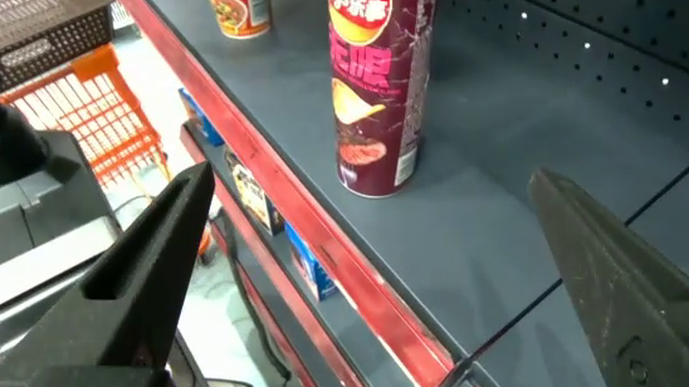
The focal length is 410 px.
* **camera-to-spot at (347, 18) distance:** 22 centimetres
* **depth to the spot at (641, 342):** 8 centimetres
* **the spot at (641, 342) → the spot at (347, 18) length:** 20 centimetres
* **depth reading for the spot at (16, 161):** 49 centimetres
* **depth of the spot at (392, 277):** 30 centimetres
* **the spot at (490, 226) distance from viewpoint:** 32 centimetres
